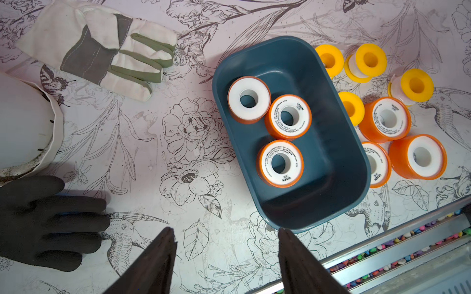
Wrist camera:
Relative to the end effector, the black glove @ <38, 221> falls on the left.
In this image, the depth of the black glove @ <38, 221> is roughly 9.2 inches.
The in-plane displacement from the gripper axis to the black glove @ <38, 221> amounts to 10.6 inches left and 4.3 inches down.
